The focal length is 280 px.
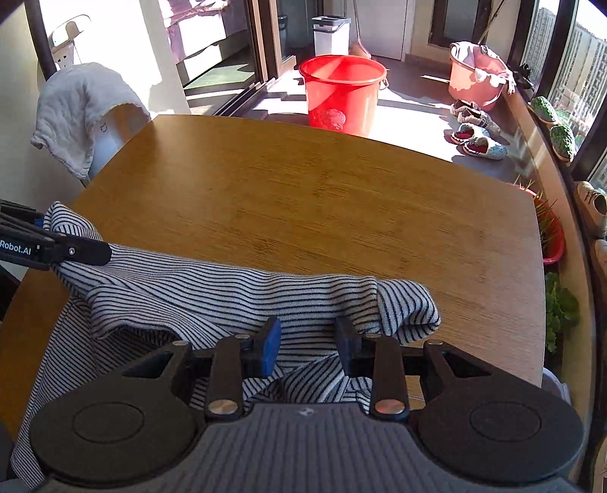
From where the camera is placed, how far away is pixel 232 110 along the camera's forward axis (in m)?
1.205

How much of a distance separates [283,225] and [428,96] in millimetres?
1639

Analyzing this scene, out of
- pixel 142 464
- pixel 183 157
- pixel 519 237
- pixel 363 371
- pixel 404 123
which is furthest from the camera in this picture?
pixel 404 123

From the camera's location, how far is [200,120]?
370mm

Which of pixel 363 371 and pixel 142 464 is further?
pixel 363 371

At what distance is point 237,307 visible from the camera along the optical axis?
151 mm

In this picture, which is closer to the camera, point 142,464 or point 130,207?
point 142,464

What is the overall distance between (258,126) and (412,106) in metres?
1.314

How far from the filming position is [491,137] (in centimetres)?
113.8

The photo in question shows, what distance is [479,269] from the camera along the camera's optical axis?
0.223 metres

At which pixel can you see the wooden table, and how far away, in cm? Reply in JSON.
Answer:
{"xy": [304, 205], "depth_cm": 26.9}

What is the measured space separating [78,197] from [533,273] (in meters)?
0.574

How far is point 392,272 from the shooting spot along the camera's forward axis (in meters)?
0.227

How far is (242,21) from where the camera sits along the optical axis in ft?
5.219

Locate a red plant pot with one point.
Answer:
(553, 232)

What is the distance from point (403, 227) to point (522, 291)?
0.437 feet

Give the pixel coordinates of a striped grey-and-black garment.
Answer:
(235, 296)

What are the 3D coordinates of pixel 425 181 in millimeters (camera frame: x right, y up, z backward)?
(127, 83, -281)

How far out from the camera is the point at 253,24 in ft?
3.556

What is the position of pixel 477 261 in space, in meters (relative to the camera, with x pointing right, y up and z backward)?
(0.156, -0.003, -0.227)
